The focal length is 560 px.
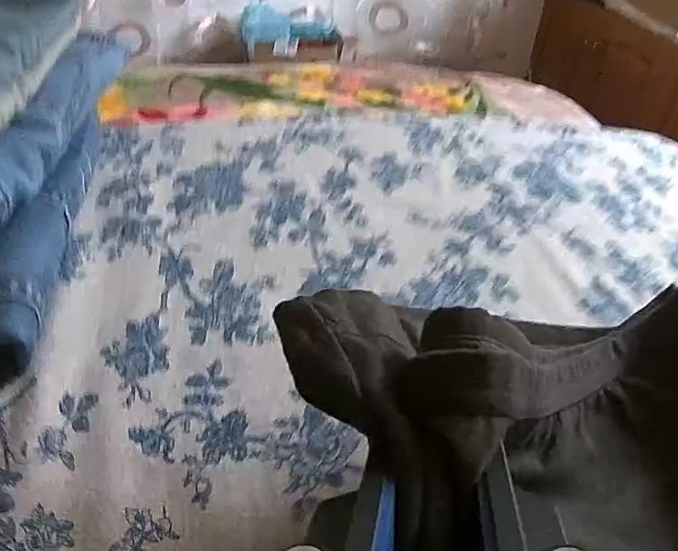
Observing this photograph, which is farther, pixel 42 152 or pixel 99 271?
pixel 99 271

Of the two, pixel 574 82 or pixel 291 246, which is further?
pixel 574 82

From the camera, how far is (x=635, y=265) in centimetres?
28.4

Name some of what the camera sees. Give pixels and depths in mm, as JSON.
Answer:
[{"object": "black pants", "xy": [451, 398], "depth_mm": 100}, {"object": "bed", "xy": [232, 216], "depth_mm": 287}]

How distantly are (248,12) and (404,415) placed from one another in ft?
5.998

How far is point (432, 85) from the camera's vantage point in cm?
124.1

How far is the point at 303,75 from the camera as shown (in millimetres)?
1186

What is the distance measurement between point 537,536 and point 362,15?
193.2cm

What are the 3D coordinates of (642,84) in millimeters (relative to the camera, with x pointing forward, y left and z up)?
(1479, -896, 608)

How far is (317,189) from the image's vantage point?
1.034ft

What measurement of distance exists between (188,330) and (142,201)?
107 mm

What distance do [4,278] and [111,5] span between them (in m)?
1.721

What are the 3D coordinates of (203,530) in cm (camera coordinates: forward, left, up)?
(15.3, 4.3, -7.4)

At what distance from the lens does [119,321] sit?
220 mm

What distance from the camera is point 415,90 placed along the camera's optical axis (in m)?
1.198

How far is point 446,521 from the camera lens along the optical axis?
3.64 inches

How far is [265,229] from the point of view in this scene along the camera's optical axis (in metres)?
0.279

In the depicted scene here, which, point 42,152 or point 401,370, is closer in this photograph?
point 401,370
